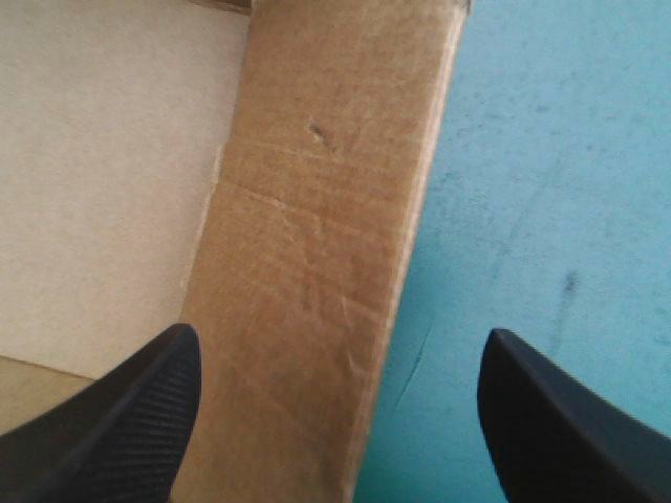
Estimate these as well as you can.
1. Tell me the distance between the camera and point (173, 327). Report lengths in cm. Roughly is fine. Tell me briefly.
Estimated at 12 cm.
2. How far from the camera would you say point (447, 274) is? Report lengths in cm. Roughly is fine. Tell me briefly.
Estimated at 23 cm.
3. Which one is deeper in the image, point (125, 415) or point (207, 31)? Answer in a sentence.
Point (207, 31) is the farther one.
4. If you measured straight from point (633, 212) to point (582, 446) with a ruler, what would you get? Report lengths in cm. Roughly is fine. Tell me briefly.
roughly 18 cm
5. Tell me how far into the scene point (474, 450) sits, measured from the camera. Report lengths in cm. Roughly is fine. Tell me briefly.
Approximately 23 cm.
